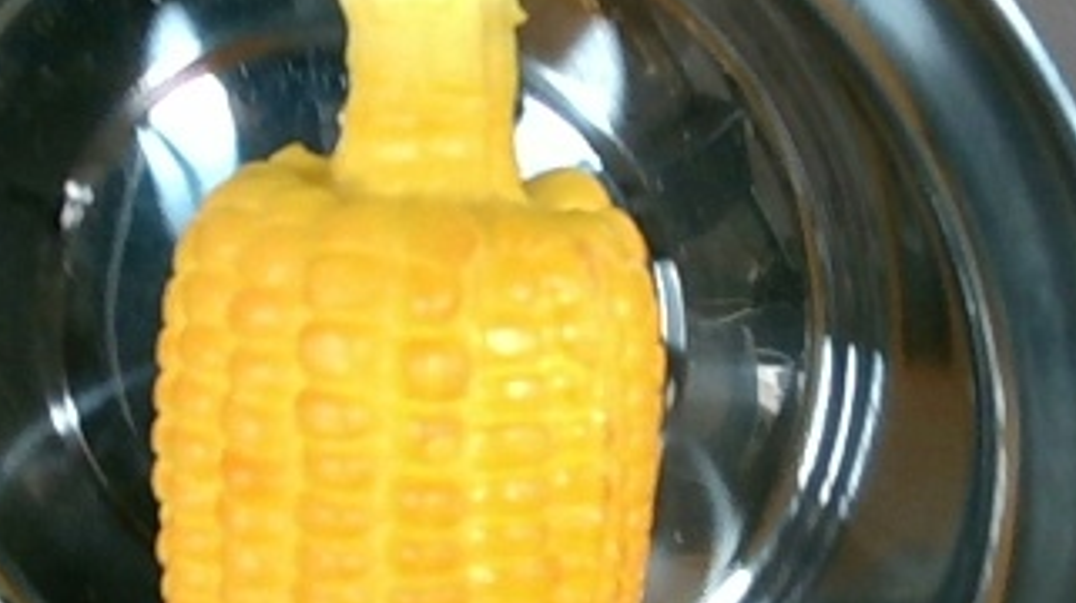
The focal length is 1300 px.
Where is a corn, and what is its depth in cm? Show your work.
Position in the image: (407, 534)
Edges: (152, 443), (662, 443)
Apparent span = 662 - 152 = 510 px
Actual span: about 4.6 cm
Distance from the camera = focal length * actual span / apparent span = 1300 * 4.6 / 510 = 11.7 cm
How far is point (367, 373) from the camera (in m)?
0.11
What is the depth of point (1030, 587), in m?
0.19
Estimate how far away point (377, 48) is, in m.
0.12
